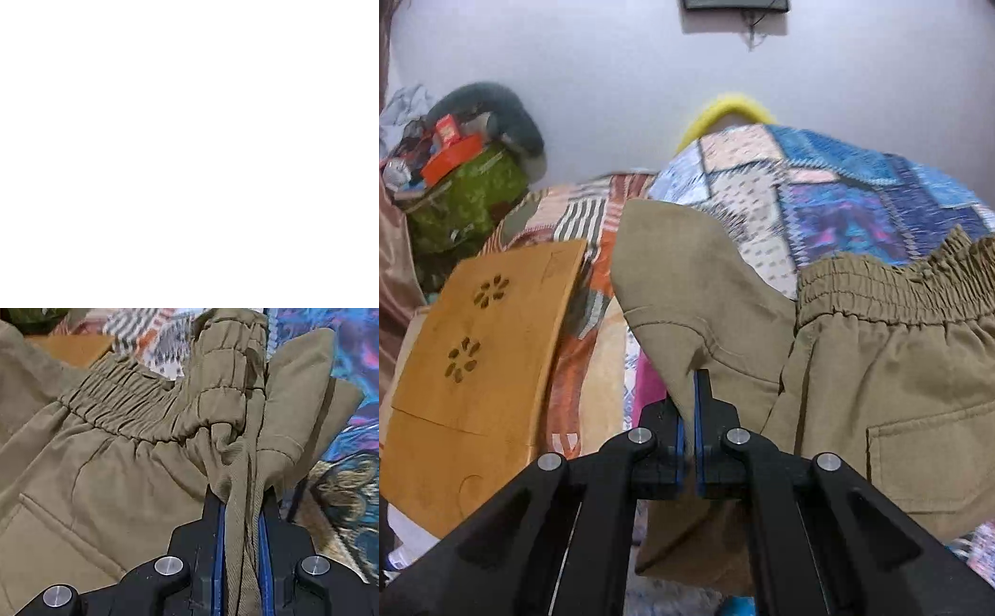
Input: Camera-to-surface at x=159, y=358 range?
(A) 45 cm
(B) 24 cm
(C) 85 cm
Output: (A) 45 cm
Input: How far from the camera would you say the surface at x=209, y=583 is?
(A) 4 cm
(B) 15 cm
(C) 8 cm
Output: (C) 8 cm
Input: Give me the depth of the surface at x=332, y=501.
(A) 73 cm
(B) 20 cm
(C) 38 cm
Output: (B) 20 cm
Input: Which one is more distant from the lens: the surface at x=349, y=394 or the surface at x=307, y=582?
(A) the surface at x=307, y=582
(B) the surface at x=349, y=394
Output: (B) the surface at x=349, y=394
Input: The surface at x=290, y=453 — depth?
(A) 4 cm
(B) 12 cm
(C) 8 cm
(D) 6 cm
Output: (B) 12 cm
Input: Length of the straight line joining the surface at x=332, y=501 and the surface at x=349, y=394?
(A) 3 cm
(B) 5 cm
(C) 14 cm
(D) 8 cm
Output: (D) 8 cm
Input: How far back from the lens is the surface at x=278, y=469?
(A) 12 cm
(B) 17 cm
Output: (A) 12 cm
Input: Distance between the surface at x=278, y=469 and the surface at x=159, y=358 please
(A) 37 cm
(B) 72 cm
(C) 19 cm
Output: (A) 37 cm
